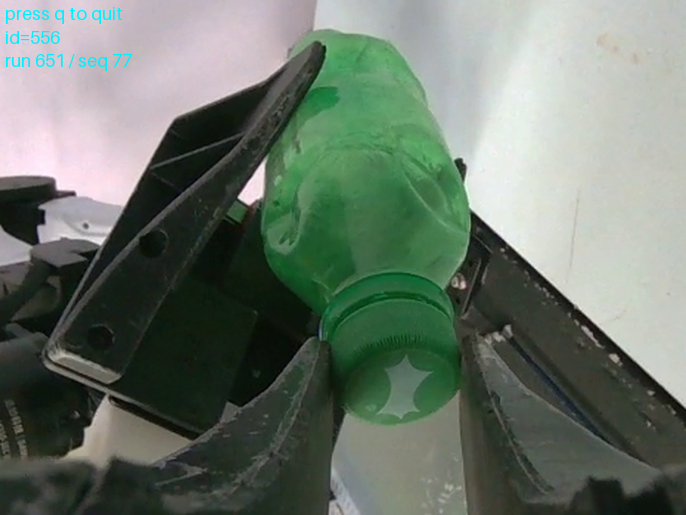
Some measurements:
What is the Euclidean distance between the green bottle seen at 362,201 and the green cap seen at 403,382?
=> Approx. 5.3 cm
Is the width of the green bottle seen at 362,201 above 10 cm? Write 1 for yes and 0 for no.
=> 0
